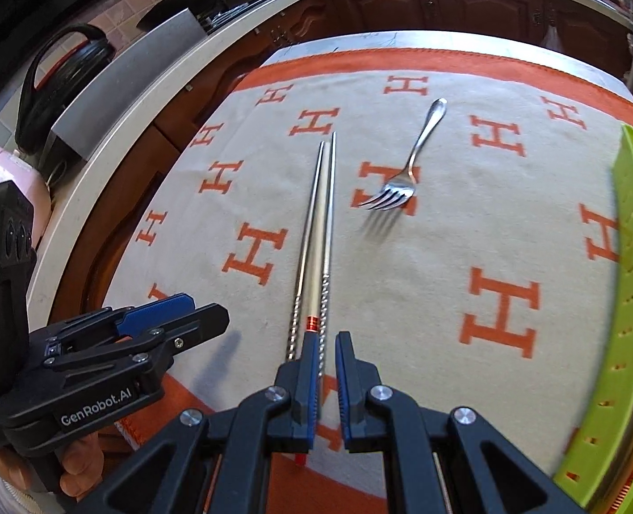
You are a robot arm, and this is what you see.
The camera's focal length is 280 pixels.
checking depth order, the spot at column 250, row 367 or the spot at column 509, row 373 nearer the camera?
The spot at column 509, row 373
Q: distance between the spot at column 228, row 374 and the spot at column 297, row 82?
13.8 inches
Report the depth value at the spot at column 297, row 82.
12.4 inches
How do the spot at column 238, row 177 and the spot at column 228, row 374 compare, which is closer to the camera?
The spot at column 228, row 374
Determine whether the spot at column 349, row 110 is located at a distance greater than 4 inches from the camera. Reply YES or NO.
YES
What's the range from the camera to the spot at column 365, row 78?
10.6 inches
